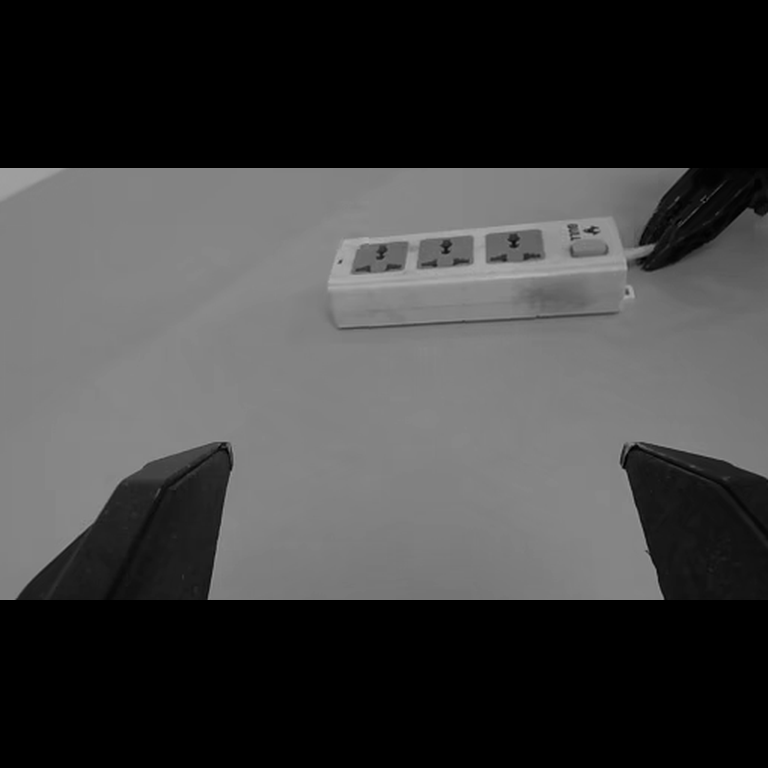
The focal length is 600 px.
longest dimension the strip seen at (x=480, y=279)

6.7 inches

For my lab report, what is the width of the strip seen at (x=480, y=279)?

2.3 inches

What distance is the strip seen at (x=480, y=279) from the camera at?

13.4 inches

